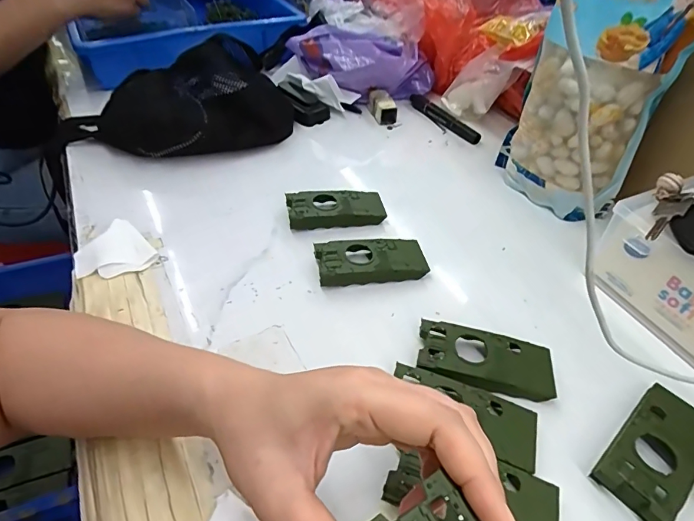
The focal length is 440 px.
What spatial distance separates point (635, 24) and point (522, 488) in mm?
405

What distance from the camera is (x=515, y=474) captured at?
283 mm

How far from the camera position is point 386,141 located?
2.066 ft

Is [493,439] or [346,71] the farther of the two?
[346,71]

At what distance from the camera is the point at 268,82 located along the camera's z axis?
637mm

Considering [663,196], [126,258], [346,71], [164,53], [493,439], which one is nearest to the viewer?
[493,439]

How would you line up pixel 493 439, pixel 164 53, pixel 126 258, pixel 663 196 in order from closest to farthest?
1. pixel 493 439
2. pixel 663 196
3. pixel 126 258
4. pixel 164 53

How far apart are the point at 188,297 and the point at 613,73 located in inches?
17.41

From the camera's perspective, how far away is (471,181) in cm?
56.7

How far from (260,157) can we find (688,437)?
505 millimetres

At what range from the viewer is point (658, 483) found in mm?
279

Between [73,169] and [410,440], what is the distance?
53.0cm

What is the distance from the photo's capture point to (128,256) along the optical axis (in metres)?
0.417

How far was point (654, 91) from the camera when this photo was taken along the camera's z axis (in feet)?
1.351

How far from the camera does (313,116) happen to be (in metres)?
0.638

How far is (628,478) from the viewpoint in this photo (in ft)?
0.907

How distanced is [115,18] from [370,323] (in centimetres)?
64.1

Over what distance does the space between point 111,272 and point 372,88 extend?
44.6 centimetres

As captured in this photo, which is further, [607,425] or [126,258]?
[126,258]

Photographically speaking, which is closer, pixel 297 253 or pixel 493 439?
pixel 493 439

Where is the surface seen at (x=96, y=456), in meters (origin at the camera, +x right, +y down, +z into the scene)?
(-0.165, 0.129, 0.291)

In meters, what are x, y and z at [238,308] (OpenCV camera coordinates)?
(-0.096, 0.043, 0.391)

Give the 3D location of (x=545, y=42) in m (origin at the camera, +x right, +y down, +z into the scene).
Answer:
(0.207, -0.226, 0.458)
